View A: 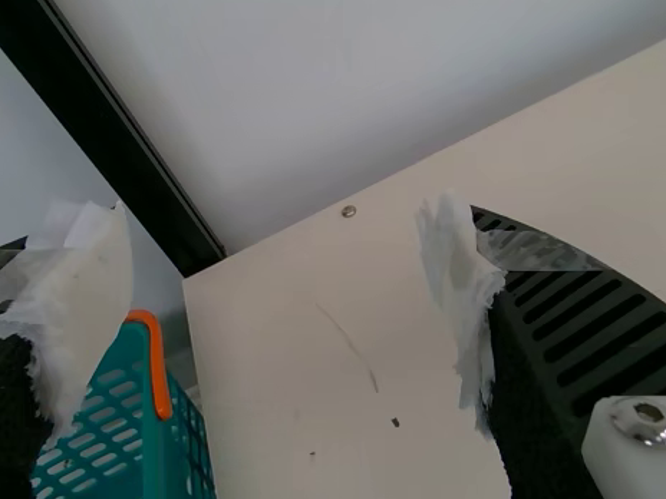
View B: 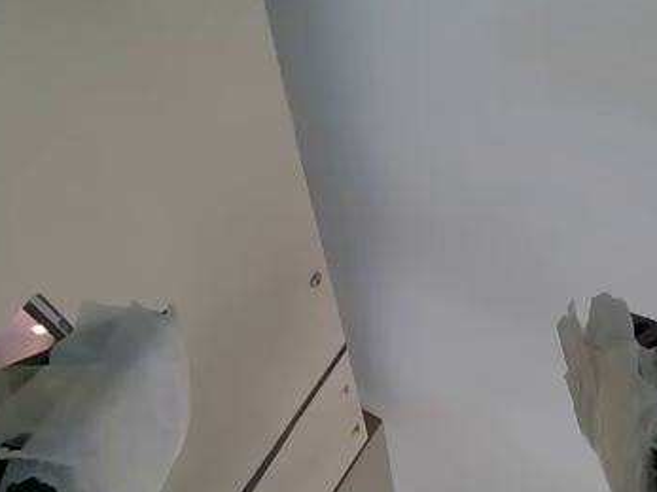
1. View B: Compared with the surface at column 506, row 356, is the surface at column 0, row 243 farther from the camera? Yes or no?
no
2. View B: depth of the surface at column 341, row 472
97.5 centimetres
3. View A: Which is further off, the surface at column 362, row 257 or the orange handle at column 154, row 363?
the surface at column 362, row 257
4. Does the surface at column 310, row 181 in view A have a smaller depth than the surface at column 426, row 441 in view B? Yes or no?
yes
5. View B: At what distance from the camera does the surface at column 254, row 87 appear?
47.2 centimetres
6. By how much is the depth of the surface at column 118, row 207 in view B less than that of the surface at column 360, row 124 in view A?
12.4 centimetres
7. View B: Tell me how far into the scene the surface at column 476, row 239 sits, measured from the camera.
57.6 centimetres
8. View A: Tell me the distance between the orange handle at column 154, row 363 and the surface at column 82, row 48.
24.9 centimetres
